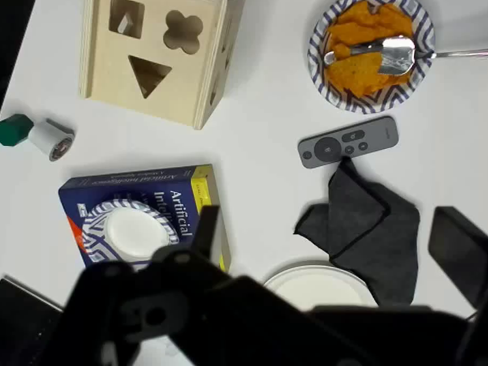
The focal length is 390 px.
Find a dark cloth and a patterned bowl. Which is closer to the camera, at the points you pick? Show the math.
Dark cloth: at (362, 227), depth ~ 58.9 cm
Patterned bowl: at (371, 104), depth ~ 50.8 cm
Comparison: 50.8 < 58.9
Closer to the camera: patterned bowl
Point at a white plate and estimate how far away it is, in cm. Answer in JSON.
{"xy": [312, 286], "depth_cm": 68.2}
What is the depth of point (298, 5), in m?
0.494
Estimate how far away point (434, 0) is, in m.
0.474
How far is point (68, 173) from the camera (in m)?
0.645
